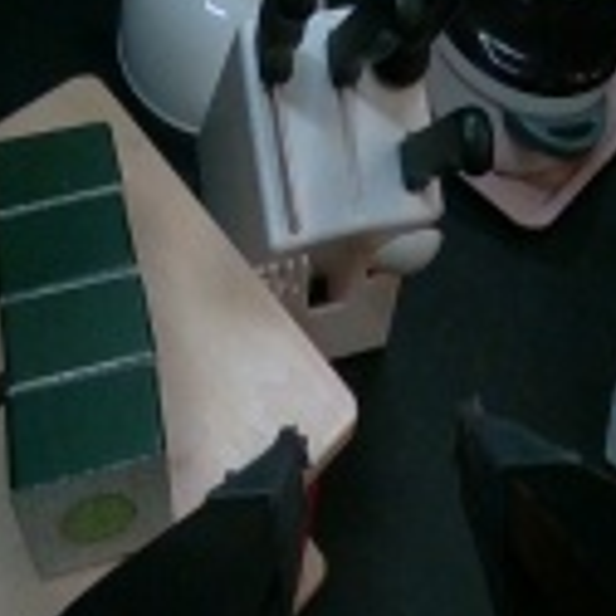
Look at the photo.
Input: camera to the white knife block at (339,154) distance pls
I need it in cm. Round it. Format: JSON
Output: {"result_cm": 31}
